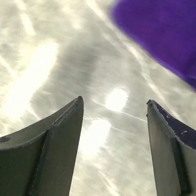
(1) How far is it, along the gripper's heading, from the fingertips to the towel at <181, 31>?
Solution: around 15.0 cm
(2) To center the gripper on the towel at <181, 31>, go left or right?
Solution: right
